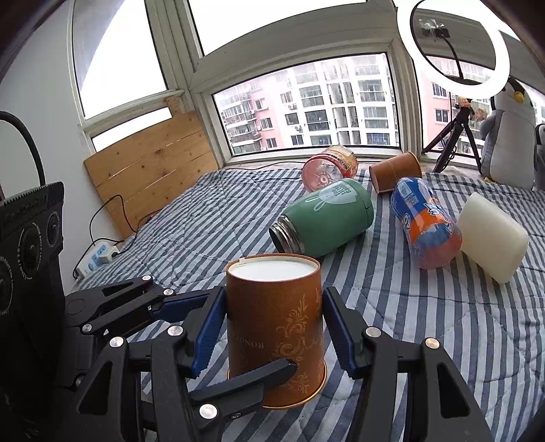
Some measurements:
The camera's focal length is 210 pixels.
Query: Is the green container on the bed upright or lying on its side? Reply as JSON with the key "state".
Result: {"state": "lying on its side"}
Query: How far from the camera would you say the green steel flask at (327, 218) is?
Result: 22.5 centimetres, roughly.
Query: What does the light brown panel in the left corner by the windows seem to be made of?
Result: wood
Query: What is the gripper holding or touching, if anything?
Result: a brown cylinder with a white top
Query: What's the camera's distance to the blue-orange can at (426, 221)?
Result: About 17.0 centimetres from the camera.
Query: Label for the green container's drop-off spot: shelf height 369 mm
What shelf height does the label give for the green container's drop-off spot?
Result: The label gives a shelf height of 369 mm.
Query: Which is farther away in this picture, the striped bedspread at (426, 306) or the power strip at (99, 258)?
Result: The power strip lies farther out.
